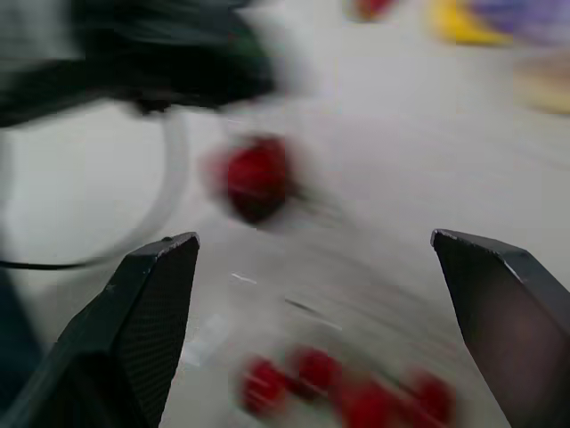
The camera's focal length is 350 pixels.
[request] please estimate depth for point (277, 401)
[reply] 21.8cm.
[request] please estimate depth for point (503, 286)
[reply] 7.1cm.
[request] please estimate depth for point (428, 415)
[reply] 19.4cm.
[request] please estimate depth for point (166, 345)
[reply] 7.3cm.
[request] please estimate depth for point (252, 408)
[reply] 21.8cm.
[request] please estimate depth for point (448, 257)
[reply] 9.6cm.
